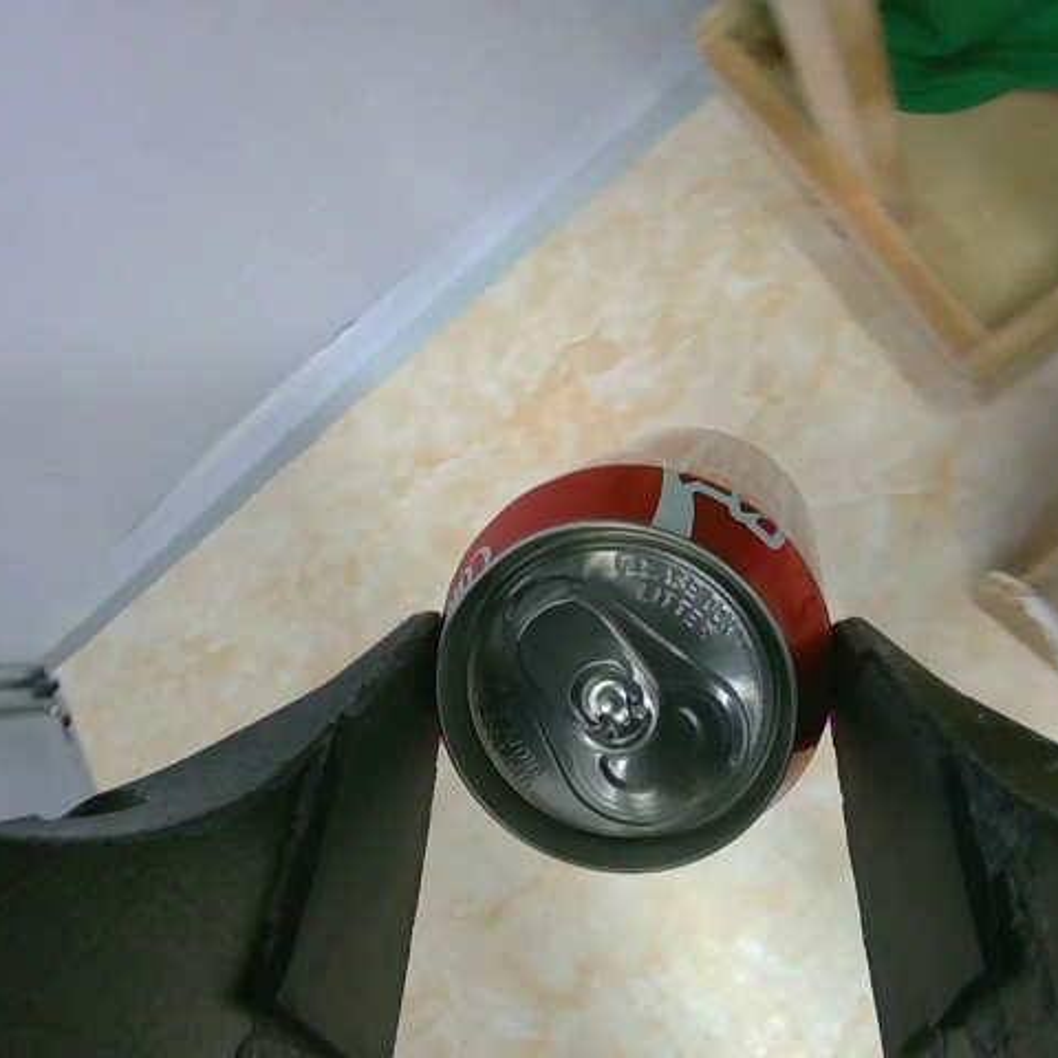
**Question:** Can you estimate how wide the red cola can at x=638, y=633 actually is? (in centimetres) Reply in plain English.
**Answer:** A gripper closing on the red cola can at x=638, y=633 needs an opening of about 5.9cm.

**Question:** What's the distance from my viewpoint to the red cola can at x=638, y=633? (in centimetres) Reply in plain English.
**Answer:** From where the picture was taken, the red cola can at x=638, y=633 is about 12.0cm away.

